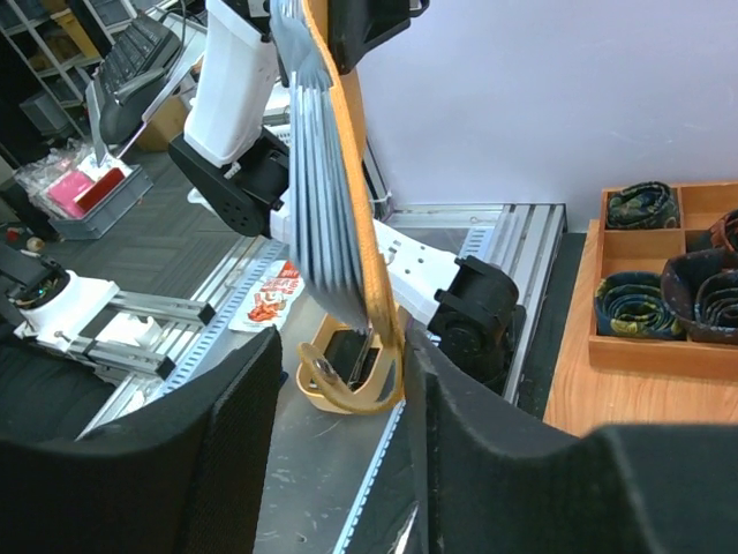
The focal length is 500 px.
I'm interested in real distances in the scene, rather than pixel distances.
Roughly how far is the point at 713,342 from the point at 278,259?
2.087ft

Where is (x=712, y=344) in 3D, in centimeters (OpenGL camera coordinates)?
(31.8, -6.3, -46.0)

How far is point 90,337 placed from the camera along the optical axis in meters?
0.891

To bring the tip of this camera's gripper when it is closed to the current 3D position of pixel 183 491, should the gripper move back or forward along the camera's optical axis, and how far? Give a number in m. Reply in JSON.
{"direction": "back", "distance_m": 0.076}

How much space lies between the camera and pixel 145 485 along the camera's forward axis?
0.060 m

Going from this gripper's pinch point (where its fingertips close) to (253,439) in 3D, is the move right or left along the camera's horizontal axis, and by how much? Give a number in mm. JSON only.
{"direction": "left", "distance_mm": 19}

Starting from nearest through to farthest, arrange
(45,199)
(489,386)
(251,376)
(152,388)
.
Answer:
1. (251,376)
2. (489,386)
3. (152,388)
4. (45,199)

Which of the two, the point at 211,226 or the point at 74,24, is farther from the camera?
the point at 74,24

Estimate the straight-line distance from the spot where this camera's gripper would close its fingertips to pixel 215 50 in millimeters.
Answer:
330

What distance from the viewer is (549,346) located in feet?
1.941

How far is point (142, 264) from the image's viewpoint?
8.978 feet

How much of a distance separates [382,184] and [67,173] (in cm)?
311.7

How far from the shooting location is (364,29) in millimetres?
169

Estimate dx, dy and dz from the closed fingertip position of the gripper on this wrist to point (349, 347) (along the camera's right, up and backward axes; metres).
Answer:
(-0.017, -0.073, -0.495)

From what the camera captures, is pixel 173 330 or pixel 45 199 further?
pixel 45 199

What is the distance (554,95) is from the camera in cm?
62.9

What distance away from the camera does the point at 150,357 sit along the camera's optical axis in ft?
2.496

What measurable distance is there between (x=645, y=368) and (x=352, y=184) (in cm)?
48.9

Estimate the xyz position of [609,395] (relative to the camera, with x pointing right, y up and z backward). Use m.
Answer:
(0.246, -0.121, -0.509)

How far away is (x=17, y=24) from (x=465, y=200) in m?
4.212

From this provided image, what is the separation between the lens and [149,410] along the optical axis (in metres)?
0.086

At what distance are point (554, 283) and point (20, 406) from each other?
0.864 metres

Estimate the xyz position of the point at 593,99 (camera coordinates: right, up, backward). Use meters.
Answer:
(0.278, 0.220, -0.614)

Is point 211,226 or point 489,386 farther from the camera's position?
point 211,226

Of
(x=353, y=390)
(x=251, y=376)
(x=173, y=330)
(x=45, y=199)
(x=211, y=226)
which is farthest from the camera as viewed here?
(x=45, y=199)

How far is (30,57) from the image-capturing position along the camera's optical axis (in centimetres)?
370.6

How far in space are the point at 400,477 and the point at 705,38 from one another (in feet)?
1.844
